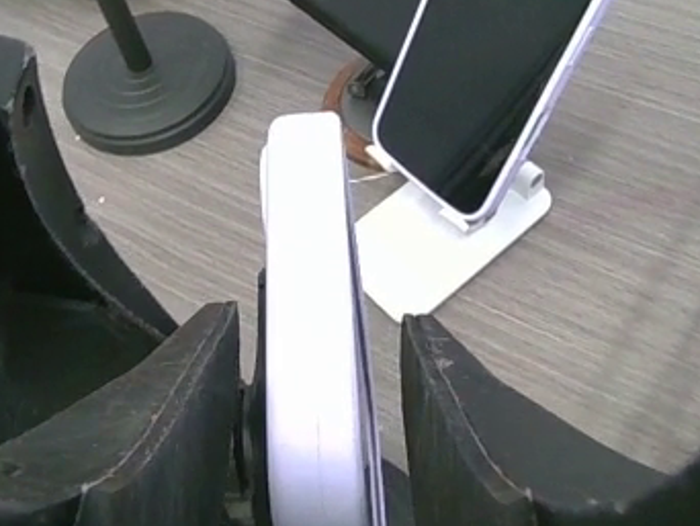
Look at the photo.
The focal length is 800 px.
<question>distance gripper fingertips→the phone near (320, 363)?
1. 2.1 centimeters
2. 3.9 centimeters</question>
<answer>2</answer>
